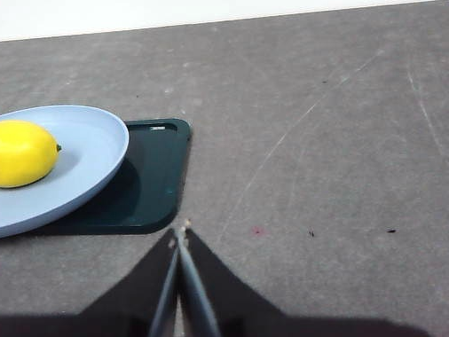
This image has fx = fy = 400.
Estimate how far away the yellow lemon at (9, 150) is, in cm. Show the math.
Physical span ≈ 5.8 cm
Edges: (9, 119), (9, 187)
Span in the image = 187 − 119 = 68 px
Distance = focal length × physical span / span in the image = 400 × 5.8 / 68 = 34.1 cm
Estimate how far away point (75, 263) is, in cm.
28.4
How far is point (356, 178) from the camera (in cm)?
32.2
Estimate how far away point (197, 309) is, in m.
0.10
